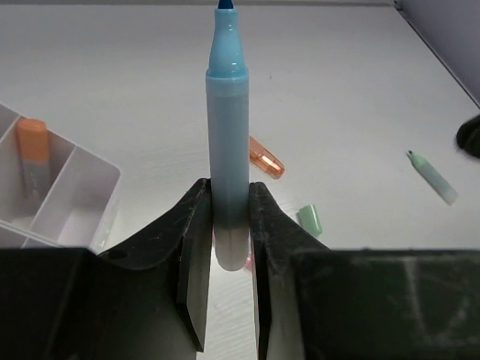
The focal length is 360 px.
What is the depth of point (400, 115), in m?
0.664
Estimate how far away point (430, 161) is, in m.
0.619
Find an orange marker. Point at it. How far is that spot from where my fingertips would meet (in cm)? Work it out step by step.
Where the fingertips would meet: pixel (231, 187), depth ≈ 14.9 cm
Orange marker: pixel (32, 129), depth ≈ 31.2 cm
Ahead = object depth − fingertip depth = 31.2 − 14.9 = 16.3 cm
Right of the fingertips ≈ -18.1 cm
Down from the fingertips ≈ -3.3 cm
Straight-line distance = √(ahead² + right² + down²) = √(16.3² + (-18.1)² + (-3.3)²) = 24.6 cm
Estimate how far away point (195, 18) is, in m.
0.645
